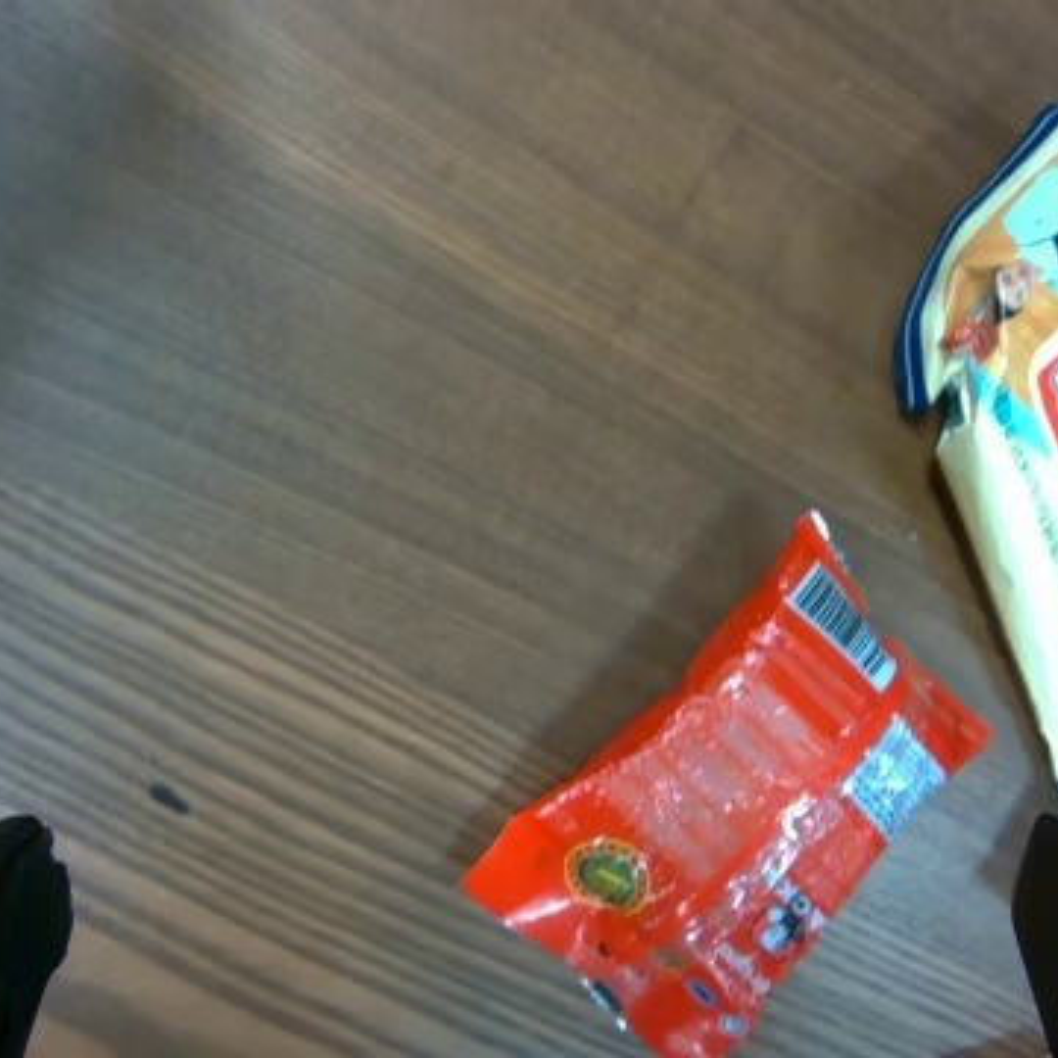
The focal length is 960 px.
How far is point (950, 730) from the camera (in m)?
0.324
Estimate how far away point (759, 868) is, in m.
0.307
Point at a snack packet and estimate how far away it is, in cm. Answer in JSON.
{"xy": [674, 871], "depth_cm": 30.6}
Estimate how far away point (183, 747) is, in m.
0.292
